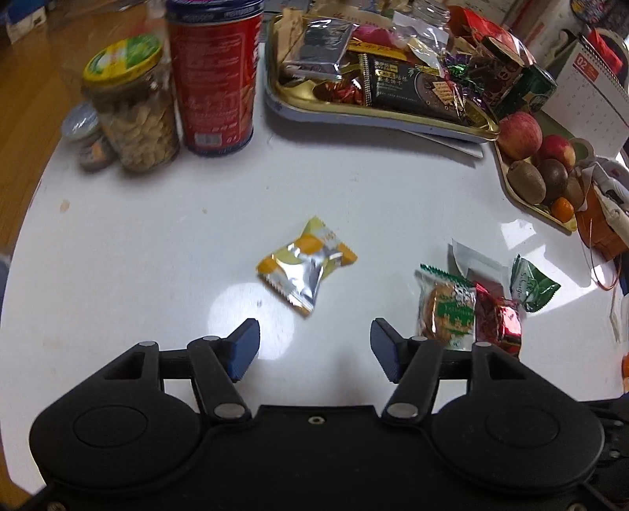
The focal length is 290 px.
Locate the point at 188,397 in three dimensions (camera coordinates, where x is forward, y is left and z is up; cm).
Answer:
(18.2, 9.4, -10.4)

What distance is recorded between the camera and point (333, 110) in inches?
9.95

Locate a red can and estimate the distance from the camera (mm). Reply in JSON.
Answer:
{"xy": [216, 74], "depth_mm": 177}

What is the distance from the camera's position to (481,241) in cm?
29.2

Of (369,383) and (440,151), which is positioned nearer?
(369,383)

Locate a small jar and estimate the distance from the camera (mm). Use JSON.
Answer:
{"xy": [89, 137], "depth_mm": 191}

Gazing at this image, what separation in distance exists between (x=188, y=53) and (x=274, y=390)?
25.3 centimetres

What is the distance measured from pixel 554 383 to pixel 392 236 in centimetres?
28.3

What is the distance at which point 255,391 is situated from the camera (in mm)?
196

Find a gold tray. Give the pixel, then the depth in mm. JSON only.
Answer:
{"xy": [326, 106], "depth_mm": 250}

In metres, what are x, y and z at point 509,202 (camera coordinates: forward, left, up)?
(0.333, -0.262, 0.072)

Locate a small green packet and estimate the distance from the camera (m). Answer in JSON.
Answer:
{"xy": [533, 285], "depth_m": 0.251}

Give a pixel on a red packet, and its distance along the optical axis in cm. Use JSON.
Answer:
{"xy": [497, 320], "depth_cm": 22.2}

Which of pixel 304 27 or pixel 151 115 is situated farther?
pixel 304 27

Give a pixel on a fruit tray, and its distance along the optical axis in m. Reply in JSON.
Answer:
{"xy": [511, 188], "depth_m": 0.324}

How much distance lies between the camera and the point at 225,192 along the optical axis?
25.1cm

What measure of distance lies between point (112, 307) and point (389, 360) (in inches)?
8.33

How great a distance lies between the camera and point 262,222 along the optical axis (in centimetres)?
24.7

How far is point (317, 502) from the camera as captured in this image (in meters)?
0.04

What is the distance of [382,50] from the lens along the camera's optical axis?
0.27 meters

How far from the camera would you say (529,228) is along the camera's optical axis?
0.33 meters

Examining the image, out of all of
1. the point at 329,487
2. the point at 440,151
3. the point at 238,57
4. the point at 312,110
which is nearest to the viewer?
the point at 329,487

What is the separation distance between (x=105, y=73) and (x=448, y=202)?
34.7 centimetres
